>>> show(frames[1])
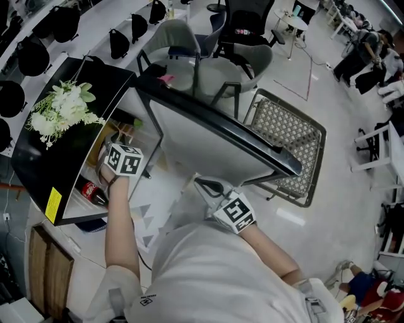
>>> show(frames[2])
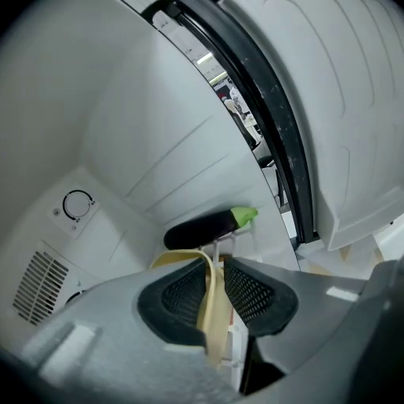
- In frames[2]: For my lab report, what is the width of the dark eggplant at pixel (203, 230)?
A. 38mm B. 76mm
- A
